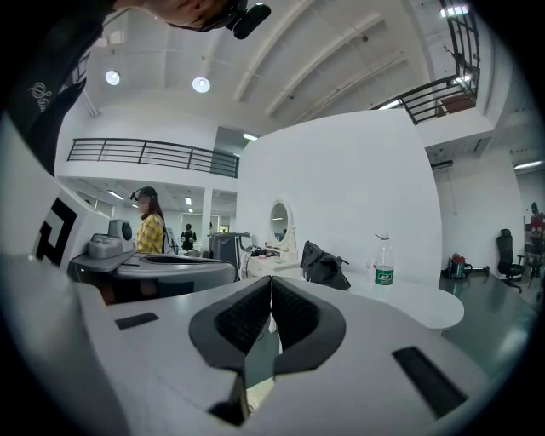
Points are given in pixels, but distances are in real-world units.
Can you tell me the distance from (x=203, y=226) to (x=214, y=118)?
3831mm

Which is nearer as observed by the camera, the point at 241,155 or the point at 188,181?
the point at 188,181

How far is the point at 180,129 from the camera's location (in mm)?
3191

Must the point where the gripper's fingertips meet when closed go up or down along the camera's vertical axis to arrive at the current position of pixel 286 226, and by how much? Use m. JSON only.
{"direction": "down", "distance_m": 0.118}

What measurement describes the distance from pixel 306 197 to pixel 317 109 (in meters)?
4.770

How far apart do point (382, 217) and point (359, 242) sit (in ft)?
0.878

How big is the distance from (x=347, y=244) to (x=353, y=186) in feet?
1.668

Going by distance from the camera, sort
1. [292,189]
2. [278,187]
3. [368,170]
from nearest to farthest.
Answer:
1. [368,170]
2. [292,189]
3. [278,187]

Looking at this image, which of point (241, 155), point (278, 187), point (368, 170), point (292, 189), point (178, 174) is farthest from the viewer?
point (241, 155)

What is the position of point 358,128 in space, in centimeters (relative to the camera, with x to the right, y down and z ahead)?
(81.1, -82.8, 95.8)

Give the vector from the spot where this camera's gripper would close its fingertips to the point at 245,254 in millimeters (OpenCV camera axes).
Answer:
(-392, 522, 1698)

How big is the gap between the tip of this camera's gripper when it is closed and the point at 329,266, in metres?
0.651

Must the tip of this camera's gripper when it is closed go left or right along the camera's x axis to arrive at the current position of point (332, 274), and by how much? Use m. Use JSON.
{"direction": "right", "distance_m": 0.336}

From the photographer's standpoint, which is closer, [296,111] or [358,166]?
[358,166]

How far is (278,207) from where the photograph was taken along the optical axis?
1980 millimetres

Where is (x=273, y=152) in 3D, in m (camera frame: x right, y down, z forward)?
(0.012, -1.148, 2.247)

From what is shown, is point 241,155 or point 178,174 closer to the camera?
point 178,174

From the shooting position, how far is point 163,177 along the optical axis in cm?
279.7

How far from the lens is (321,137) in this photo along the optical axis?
1343mm

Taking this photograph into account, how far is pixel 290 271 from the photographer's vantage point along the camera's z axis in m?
1.067

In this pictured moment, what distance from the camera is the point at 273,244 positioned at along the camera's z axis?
6.337ft

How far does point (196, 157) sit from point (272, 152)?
9.001ft

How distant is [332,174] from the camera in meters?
1.203

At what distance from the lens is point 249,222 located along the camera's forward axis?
280.9cm

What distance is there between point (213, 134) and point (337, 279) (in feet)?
16.970

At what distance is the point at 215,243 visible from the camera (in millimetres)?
2151

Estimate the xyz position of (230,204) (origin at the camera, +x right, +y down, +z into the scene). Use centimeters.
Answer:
(-156.6, -36.6, 456.8)
